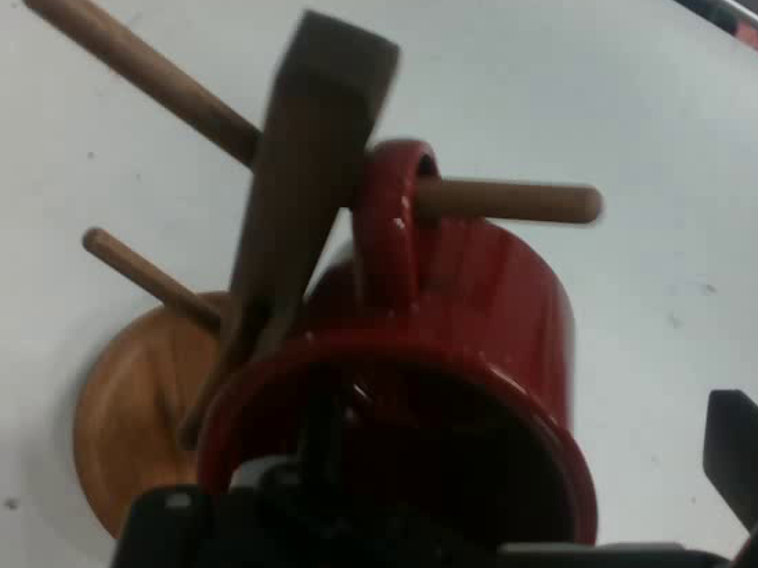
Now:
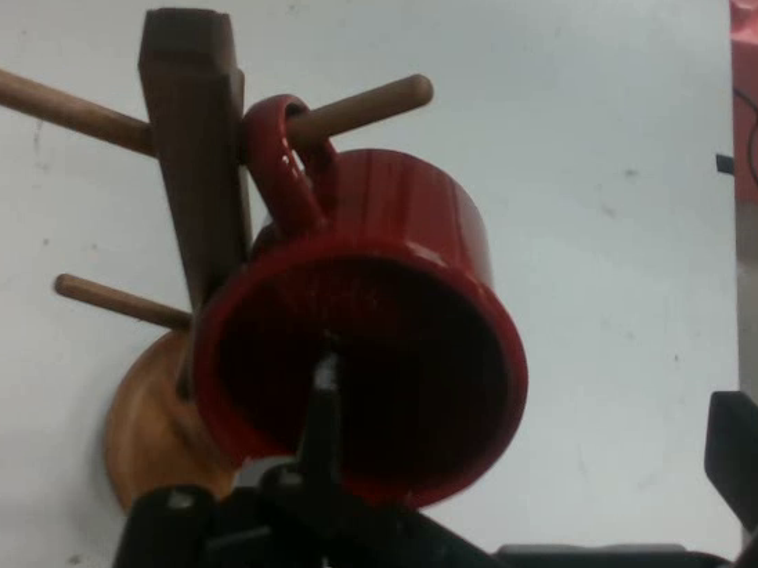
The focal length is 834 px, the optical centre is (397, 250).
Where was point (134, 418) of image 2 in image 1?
[121, 376]
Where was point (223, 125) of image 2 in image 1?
[345, 168]
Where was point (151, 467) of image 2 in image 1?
[120, 435]
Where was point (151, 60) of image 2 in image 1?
[293, 74]
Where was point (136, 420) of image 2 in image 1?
[121, 379]
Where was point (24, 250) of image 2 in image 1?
[67, 157]
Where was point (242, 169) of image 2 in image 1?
[343, 210]
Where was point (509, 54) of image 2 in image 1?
[625, 120]
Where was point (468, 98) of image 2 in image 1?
[568, 152]
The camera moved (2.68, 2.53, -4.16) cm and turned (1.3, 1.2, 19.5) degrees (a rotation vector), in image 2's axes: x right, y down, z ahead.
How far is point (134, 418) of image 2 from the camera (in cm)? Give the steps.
Match in image 1: (121, 376)
Lens distortion: small
With the camera's turn undone = (121, 376) rotated by (-1.3, -1.2, -19.5) degrees = (162, 485)
Shift in y = 485 - 418 = 67 px
Pixels from centre = 485 - 250 = 235 px
Depth = (focal length · move down - pixels from centre · move ahead) / shift = (834 · 2.53 - 235 · (-4.16)) / 67 = (2110.02 - (-977.6)) / 67 = 3087.62 / 67 = 46.1 cm
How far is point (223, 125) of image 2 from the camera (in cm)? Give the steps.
Match in image 1: (345, 168)
Lens distortion: small
With the camera's turn undone = (345, 168) rotated by (-1.3, -1.2, -19.5) degrees = (307, 212)
Shift in y = 212 - 125 = 87 px
Pixels from centre = 212 - 250 = -38 px
Depth = (focal length · move down - pixels from centre · move ahead) / shift = (834 · 2.53 - (-38) · (-4.16)) / 87 = (2110.02 - 158.08) / 87 = 1951.94 / 87 = 22.4 cm
